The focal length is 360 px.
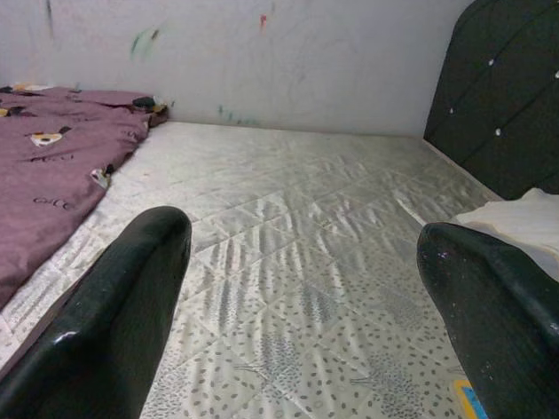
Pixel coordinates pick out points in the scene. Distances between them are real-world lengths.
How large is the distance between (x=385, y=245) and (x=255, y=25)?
95.1cm

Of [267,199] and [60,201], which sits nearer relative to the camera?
[60,201]

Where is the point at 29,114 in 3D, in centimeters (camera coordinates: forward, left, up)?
(119.6, 82.3, 31.5)

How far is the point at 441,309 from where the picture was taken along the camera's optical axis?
0.300ft

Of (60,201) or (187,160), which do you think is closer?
(60,201)

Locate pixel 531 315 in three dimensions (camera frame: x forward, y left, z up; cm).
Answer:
(6.0, -4.3, -1.8)

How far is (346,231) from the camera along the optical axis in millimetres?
828

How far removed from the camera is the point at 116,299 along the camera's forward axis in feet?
0.21

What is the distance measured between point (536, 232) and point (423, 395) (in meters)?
0.37

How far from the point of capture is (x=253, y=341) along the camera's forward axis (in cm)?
53.2

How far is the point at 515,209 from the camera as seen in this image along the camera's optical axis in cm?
71.8

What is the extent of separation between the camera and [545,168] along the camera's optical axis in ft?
2.99

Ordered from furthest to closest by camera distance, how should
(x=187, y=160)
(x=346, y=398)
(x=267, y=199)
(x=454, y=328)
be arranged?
(x=187, y=160), (x=267, y=199), (x=346, y=398), (x=454, y=328)

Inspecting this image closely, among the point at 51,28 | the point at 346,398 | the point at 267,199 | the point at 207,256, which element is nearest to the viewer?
the point at 346,398

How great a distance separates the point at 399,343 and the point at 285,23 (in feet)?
3.81

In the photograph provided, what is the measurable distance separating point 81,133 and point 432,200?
1.06 m

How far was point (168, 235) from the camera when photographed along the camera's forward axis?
8.6 centimetres

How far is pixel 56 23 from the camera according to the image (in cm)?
125.9

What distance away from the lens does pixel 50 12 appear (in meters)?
1.24

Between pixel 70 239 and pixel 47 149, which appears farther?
pixel 47 149

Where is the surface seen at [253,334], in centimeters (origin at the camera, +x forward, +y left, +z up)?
(54.3, 4.0, -18.7)

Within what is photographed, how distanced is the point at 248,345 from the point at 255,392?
74 mm

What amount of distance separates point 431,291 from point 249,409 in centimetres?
41.7
